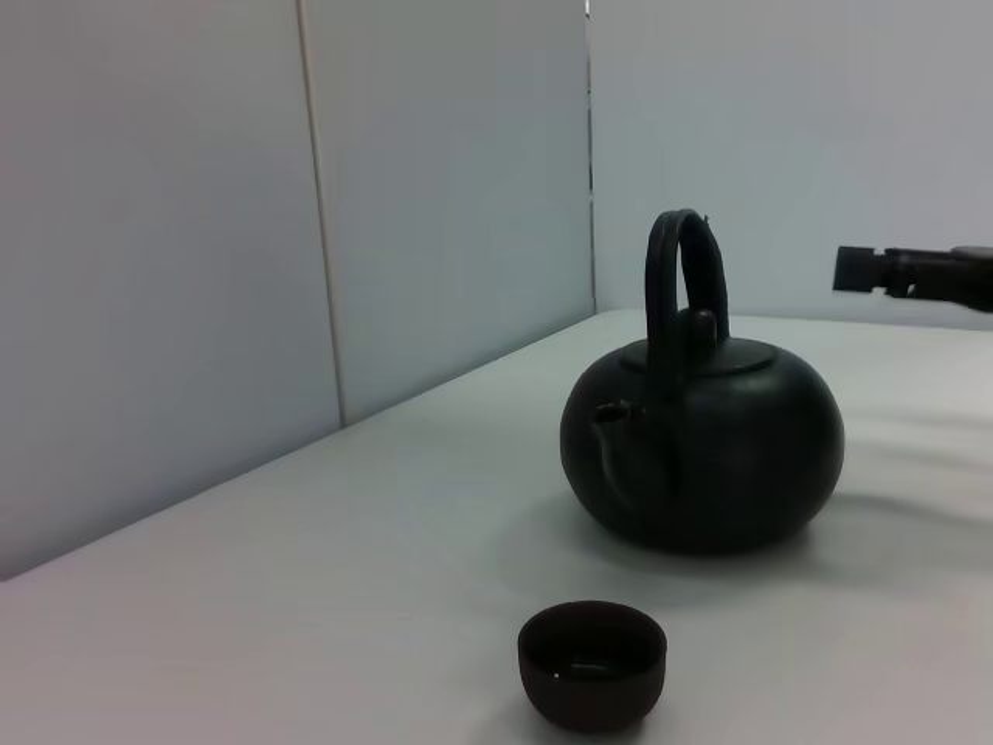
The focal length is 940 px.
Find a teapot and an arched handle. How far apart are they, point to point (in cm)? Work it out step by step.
Teapot: at (702, 433), depth ≈ 40.2 cm
Arched handle: at (685, 225), depth ≈ 43.7 cm
Gap across the image ≈ 9.4 cm
Depth gap = 43.7 - 40.2 = 3.5 cm
Distance = √(gap across the image² + depth gap²) = √(9.4² + 3.5²) = 10.0 cm
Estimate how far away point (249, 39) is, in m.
0.551
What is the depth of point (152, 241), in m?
0.513
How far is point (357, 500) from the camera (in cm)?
53.0
